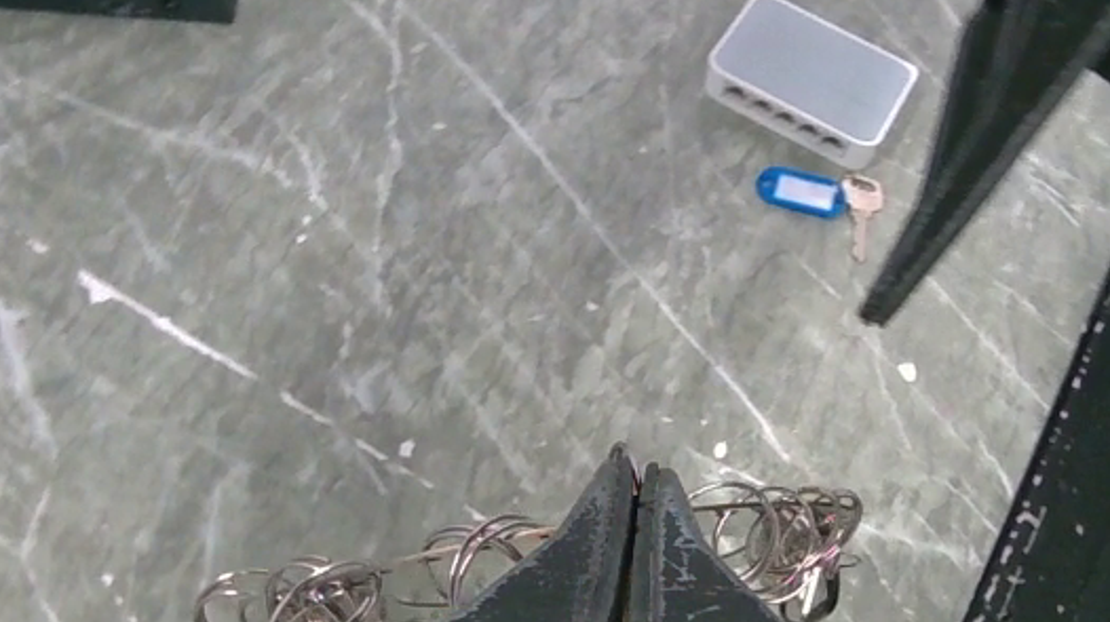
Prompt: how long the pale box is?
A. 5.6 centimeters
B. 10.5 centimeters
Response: B

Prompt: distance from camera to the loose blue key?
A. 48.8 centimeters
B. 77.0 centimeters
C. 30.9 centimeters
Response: A

